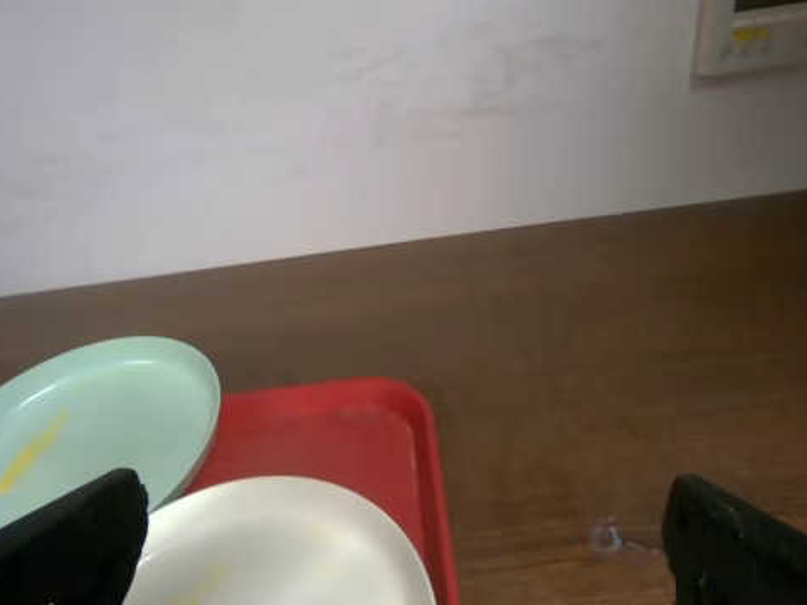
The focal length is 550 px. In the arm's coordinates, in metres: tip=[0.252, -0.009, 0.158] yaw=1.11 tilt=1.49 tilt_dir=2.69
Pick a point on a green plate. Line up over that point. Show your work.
Green plate: at (113, 409)
Where the gripper would land: below the image
Error right in the image ≈ -0.229 m
Error up in the image ≈ 0.232 m
Image right, in the arm's axes = (cos(yaw), sin(yaw)) = (cos(1.11), sin(1.11)) = (0.445, 0.896)
Image up, in the arm's axes = (-sin(yaw), cos(yaw)) = (-0.896, 0.445)
Move = error right * image right + error up * image up = -0.229 * (0.445, 0.896) + 0.232 * (-0.896, 0.445) = (-0.310, -0.102) m
New position = tip + move = (0.252, -0.009) + (-0.310, -0.102) = (-0.058, -0.111) m
Distance to move = sqrt((-0.310)^2 + (-0.102)^2) = 0.326 m
Lined up before the move (within 0.02 m)? 0.326 >= 0.02, so no
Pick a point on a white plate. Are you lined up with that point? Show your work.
White plate: at (266, 540)
Where the gripper would land: below the image
Error right in the image ≈ -0.094 m
Error up in the image ≈ 0.122 m
Image right, in the arm's axes = (cos(yaw), sin(yaw)) = (cos(1.11), sin(1.11)) = (0.445, 0.896)
Image up, in the arm's axes = (-sin(yaw), cos(yaw)) = (-0.896, 0.445)
Move = error right * image right + error up * image up = -0.094 * (0.445, 0.896) + 0.122 * (-0.896, 0.445) = (-0.151, -0.030) m
New position = tip + move = (0.252, -0.009) + (-0.151, -0.030) = (0.101, -0.039) m
Distance to move = sqrt((-0.151)^2 + (-0.030)^2) = 0.154 m
Lined up (within 0.02 m)? 0.154 >= 0.02, so no
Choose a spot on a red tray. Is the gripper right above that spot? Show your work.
Red tray: at (345, 431)
Where the gripper would land: below the image
Error right in the image ≈ -0.062 m
Error up in the image ≈ 0.207 m
Image right, in the arm's axes = (cos(yaw), sin(yaw)) = (cos(1.11), sin(1.11)) = (0.445, 0.896)
Image up, in the arm's axes = (-sin(yaw), cos(yaw)) = (-0.896, 0.445)
Move = error right * image right + error up * image up = -0.062 * (0.445, 0.896) + 0.207 * (-0.896, 0.445) = (-0.213, 0.037) m
New position = tip + move = (0.252, -0.009) + (-0.213, 0.037) = (0.039, 0.028) m
Distance to move = sqrt((-0.213)^2 + 0.037^2) = 0.216 m
Lined up (within 0.02 m)? 0.216 >= 0.02, so no
